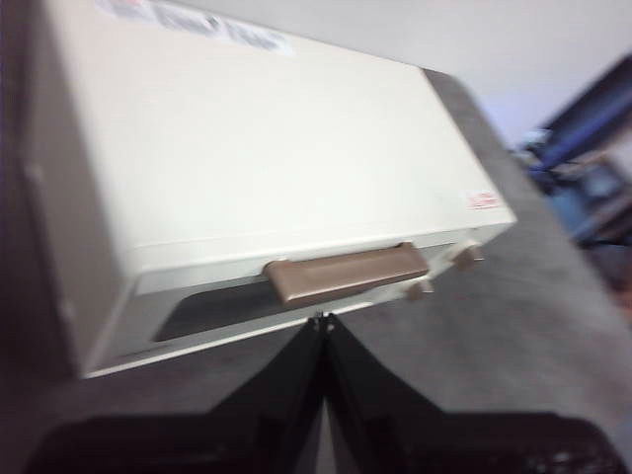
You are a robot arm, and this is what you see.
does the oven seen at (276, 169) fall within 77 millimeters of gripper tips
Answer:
No.
